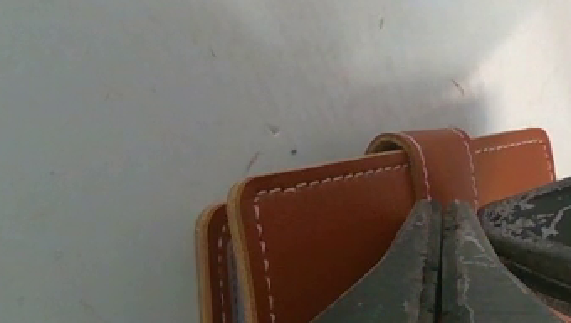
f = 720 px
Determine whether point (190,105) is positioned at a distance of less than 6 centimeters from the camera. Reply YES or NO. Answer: NO
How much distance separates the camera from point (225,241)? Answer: 13.5 centimeters
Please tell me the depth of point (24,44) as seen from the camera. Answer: 11.6 centimeters
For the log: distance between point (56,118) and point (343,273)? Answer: 5.3 centimeters
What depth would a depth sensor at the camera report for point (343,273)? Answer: 13.2 centimeters
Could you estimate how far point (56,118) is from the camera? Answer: 11.9 centimeters
